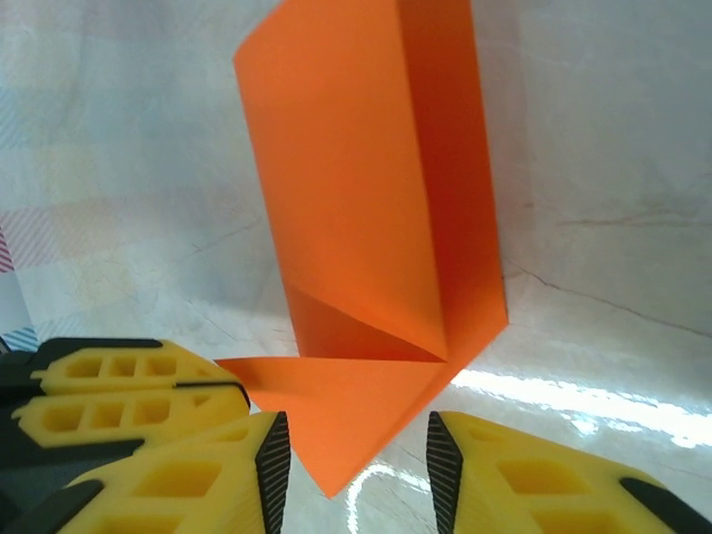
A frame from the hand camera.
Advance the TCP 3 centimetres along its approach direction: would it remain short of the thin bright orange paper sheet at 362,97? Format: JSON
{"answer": true}

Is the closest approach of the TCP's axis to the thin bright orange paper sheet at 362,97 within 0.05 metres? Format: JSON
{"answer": false}

